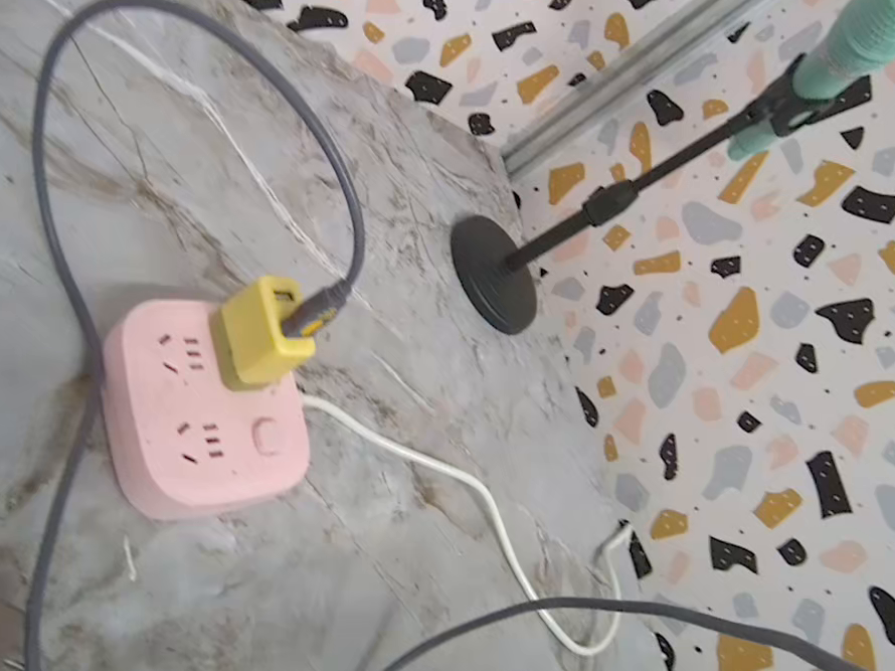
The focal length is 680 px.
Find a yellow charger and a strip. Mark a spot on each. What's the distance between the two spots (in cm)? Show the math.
Yellow charger: pixel (262, 332), depth: about 31.7 cm
Strip: pixel (209, 438), depth: about 31.9 cm
Gap in the image plane: about 5.3 cm
Depth gap = 31.9 - 31.7 = 0.2 cm
Total distance = sqrt(gap in the image plane^2 + depth gap^2) = sqrt(5.3^2 + 0.2^2) = 5.3 cm
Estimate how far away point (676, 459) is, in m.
0.67
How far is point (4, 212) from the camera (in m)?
0.32
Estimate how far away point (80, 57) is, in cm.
39.7
